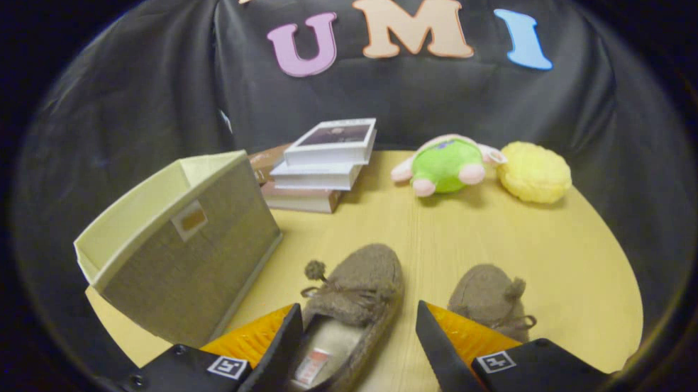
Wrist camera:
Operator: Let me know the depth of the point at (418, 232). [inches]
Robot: 13.3 inches
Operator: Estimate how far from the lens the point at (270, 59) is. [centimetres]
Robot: 74.6 centimetres
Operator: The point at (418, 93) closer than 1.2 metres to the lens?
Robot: yes
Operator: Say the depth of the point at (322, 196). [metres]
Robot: 0.400 metres
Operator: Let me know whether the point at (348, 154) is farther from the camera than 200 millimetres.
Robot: yes
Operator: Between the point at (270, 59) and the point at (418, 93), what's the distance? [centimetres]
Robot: 59.8 centimetres
